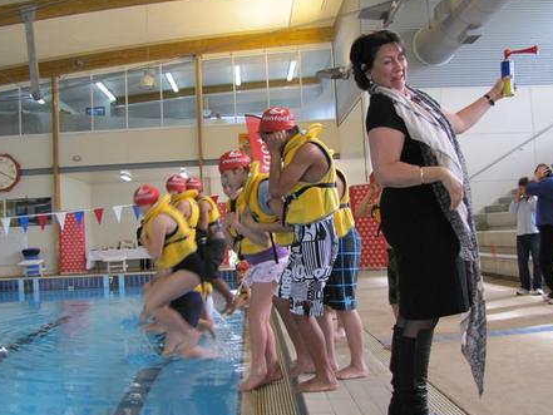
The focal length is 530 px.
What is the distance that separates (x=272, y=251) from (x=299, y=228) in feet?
2.09

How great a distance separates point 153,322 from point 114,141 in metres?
11.4

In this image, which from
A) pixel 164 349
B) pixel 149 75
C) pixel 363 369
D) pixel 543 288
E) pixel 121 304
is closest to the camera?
pixel 363 369

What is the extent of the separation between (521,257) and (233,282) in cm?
729

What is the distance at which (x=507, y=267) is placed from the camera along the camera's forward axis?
27.0ft

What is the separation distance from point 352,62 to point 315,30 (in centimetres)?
1475

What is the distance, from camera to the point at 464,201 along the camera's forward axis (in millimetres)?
1955

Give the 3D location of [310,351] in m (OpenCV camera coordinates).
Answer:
(0.18, 0.77, 2.79)

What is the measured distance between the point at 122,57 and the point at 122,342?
12.6 meters

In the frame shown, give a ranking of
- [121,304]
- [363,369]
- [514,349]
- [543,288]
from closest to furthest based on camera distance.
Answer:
[363,369]
[514,349]
[543,288]
[121,304]

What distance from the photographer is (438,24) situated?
970 centimetres

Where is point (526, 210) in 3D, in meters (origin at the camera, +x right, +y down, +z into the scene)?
(3.09, 0.03, 6.62)

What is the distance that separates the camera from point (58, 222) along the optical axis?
52.5 ft

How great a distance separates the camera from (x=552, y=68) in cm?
1204

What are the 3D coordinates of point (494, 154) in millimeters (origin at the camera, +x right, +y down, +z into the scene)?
(4754, -1142, 11686)

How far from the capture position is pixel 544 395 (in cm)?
256

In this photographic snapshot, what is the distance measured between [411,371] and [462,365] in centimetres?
143

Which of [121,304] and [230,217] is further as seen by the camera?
[121,304]

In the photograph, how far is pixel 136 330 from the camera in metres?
6.28

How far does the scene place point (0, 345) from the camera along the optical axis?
5.71 meters

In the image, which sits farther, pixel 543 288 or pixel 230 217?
pixel 543 288

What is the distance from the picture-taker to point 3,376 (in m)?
4.25

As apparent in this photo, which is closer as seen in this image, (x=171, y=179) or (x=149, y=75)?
(x=171, y=179)
